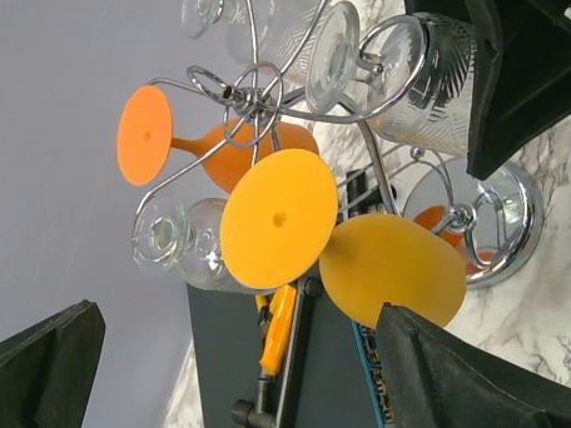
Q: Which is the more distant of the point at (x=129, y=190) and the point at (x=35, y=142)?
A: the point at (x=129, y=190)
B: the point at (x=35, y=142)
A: A: the point at (x=129, y=190)
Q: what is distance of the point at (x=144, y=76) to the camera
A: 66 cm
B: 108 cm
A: A: 66 cm
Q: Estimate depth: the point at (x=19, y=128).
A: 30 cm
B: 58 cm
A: B: 58 cm
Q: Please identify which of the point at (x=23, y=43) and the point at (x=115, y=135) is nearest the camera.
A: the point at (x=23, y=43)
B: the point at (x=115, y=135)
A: A: the point at (x=23, y=43)
